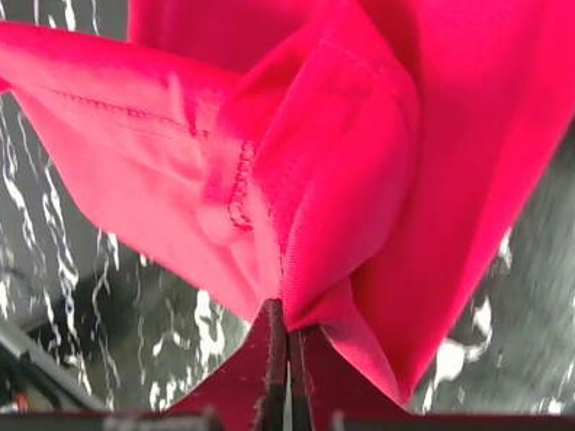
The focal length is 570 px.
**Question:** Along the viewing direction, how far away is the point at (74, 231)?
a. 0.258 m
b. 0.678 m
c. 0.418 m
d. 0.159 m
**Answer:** c.

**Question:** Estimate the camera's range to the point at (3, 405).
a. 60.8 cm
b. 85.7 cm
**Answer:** a.

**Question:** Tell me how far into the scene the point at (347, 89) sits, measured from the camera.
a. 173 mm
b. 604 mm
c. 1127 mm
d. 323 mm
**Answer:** a.

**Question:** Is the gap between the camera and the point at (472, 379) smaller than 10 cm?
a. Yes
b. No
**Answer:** b.

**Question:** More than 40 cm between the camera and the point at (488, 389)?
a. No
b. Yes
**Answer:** a.

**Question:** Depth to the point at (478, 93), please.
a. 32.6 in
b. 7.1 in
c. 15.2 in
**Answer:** b.

